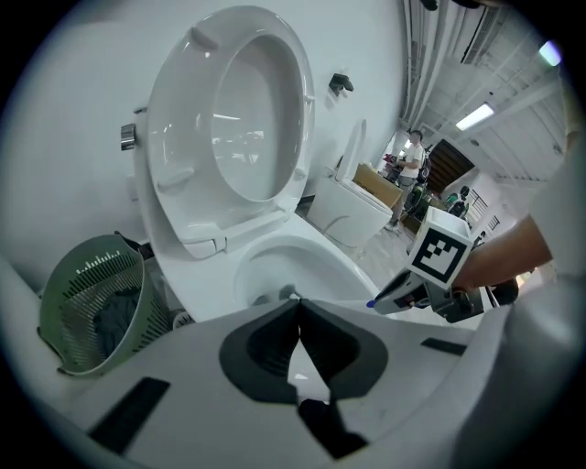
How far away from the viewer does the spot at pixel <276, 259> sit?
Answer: 43 centimeters from the camera.
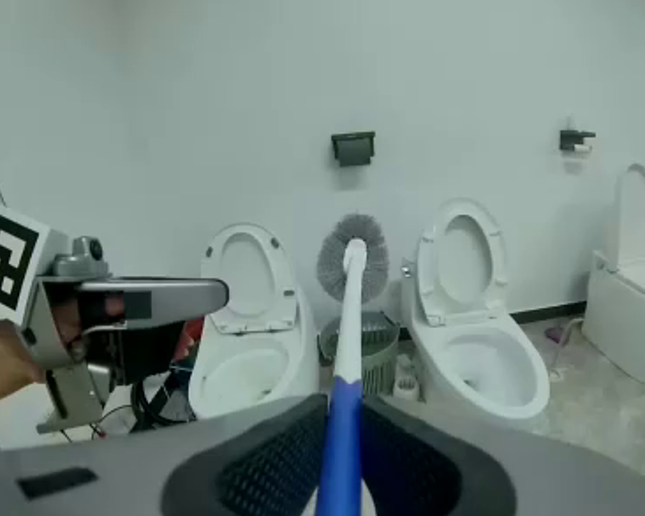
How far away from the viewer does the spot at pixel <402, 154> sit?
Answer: 112 centimeters from the camera.
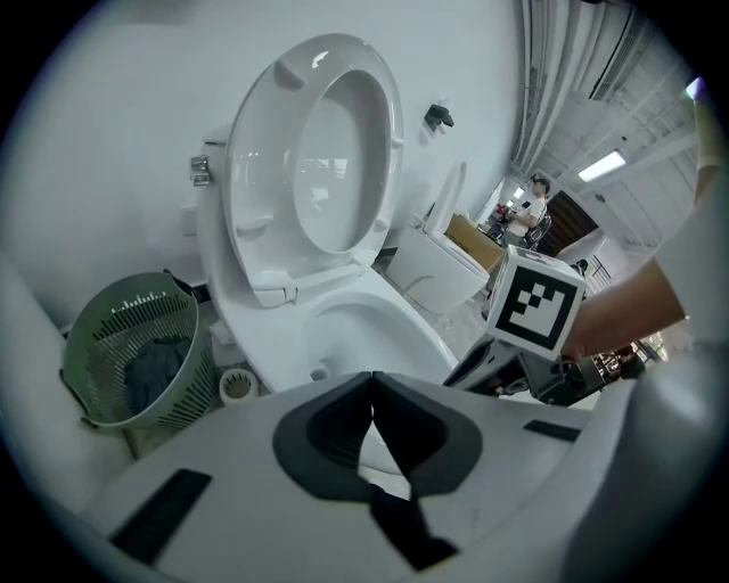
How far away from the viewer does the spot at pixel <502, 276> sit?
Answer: 12 centimeters from the camera.
